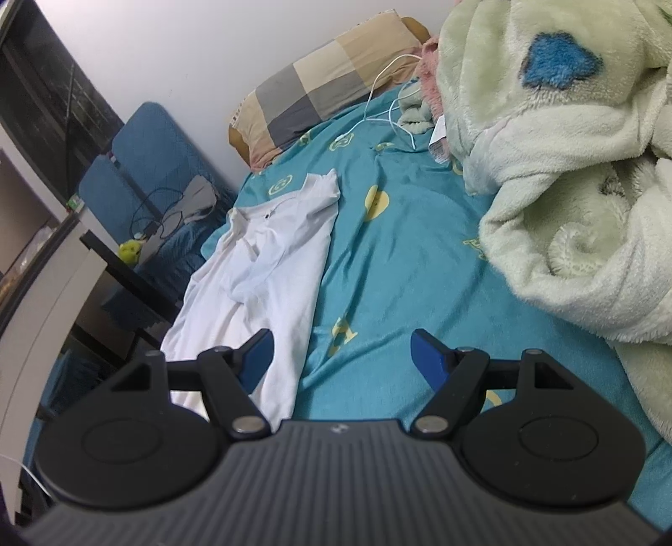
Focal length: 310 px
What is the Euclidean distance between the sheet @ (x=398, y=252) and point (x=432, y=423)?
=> 13.3 inches
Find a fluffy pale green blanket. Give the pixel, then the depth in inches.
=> (x=567, y=168), 5.6 inches
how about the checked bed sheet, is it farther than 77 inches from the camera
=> Checked bed sheet not found
